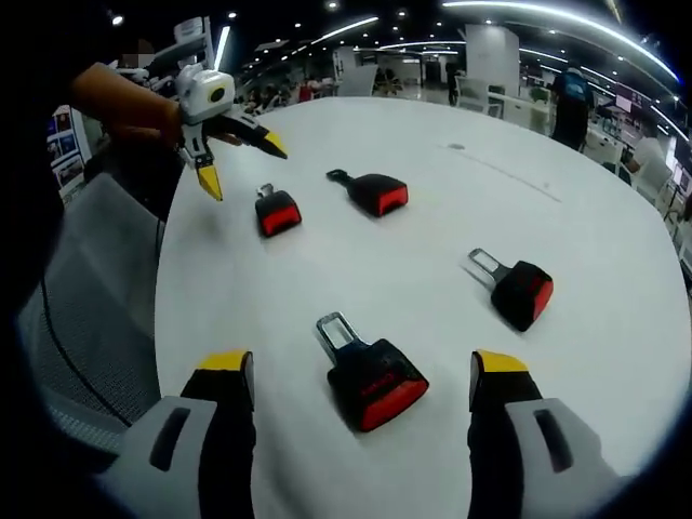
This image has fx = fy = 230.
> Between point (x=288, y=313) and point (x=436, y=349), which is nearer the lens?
point (x=436, y=349)
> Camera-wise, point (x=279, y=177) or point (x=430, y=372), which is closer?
point (x=430, y=372)
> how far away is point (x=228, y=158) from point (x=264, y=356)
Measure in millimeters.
700
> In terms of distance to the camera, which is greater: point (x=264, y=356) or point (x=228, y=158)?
point (x=228, y=158)
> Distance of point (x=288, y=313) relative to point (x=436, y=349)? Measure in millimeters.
123
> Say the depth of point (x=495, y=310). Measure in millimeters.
159
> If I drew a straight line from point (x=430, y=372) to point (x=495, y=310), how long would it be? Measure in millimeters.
77
